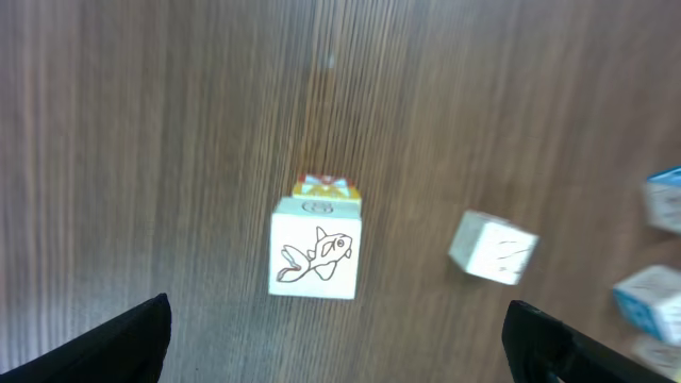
<question>Sideways adjustment for the pale wooden cube near <493, 246>?</question>
<answer>8.4 centimeters to the right</answer>
<question>What's the remaining forward stroke to the fish cube near <649, 292>?</question>
<answer>9.4 centimeters</answer>
<question>How far left or right should I steer the arm to line up with the fish cube near <649, 292>?</question>
<answer>19.1 centimeters to the right</answer>
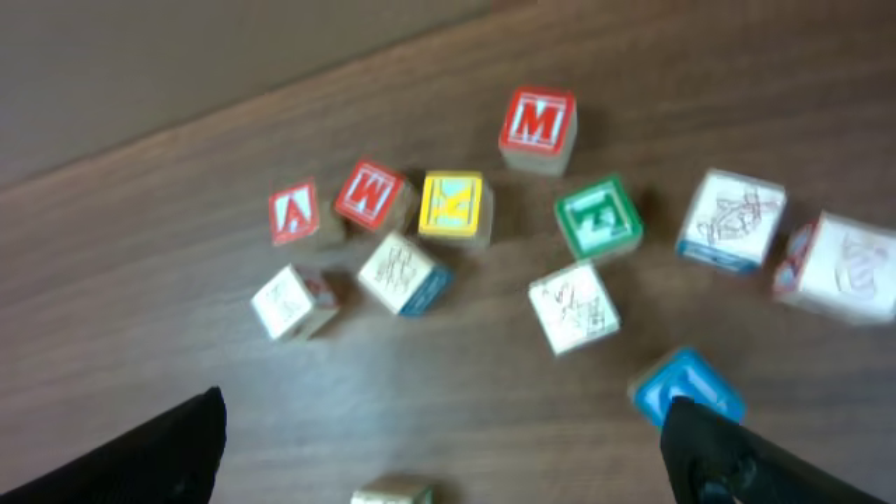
<question>Sideways adjustment for the pale wooden cube near <294, 303>?</question>
<answer>8.1 centimeters to the left</answer>
<question>What's the remaining forward stroke to the pale wooden cube near <294, 303>?</question>
<answer>13.7 centimeters</answer>
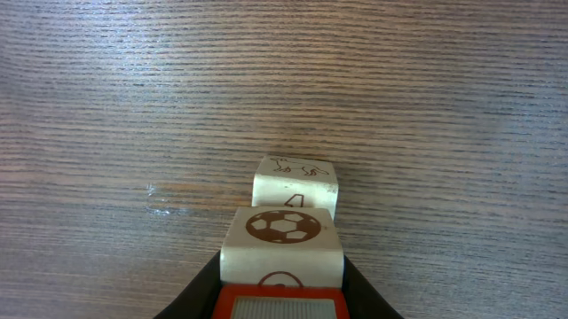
<question>Sideways adjustment for the red drawing near <287, 165>?</question>
<answer>0.2 centimeters to the right</answer>
<question>What's the remaining forward stroke to the red drawing near <287, 165>?</question>
<answer>3.2 centimeters</answer>
